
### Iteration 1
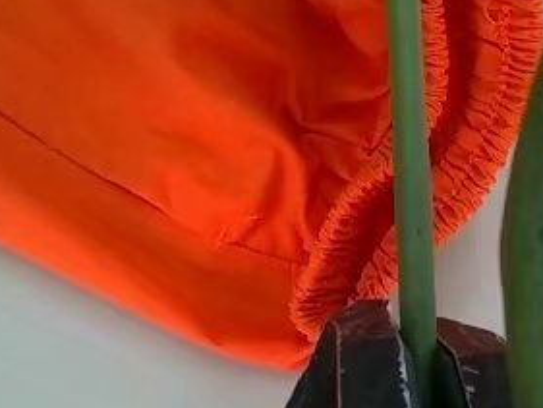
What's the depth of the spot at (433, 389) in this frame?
~0.072 meters

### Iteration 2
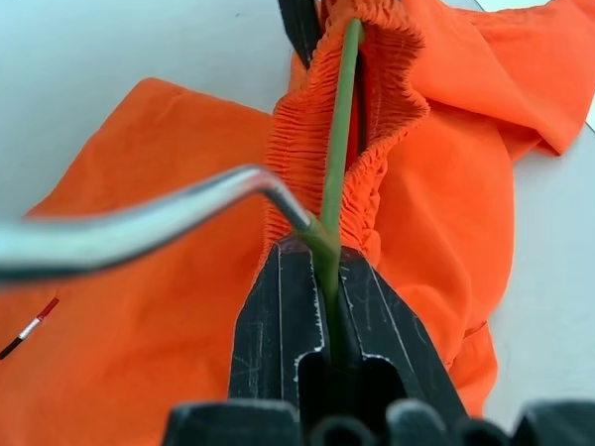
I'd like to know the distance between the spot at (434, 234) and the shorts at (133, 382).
~0.151 meters
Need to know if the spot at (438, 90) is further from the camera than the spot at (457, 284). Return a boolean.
true
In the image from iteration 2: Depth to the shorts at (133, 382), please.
~0.170 meters
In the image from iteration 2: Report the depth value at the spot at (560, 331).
~0.201 meters
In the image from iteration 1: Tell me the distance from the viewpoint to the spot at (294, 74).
~0.191 meters
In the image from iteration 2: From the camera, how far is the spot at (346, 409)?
~0.062 meters
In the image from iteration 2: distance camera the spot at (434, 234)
~0.181 meters
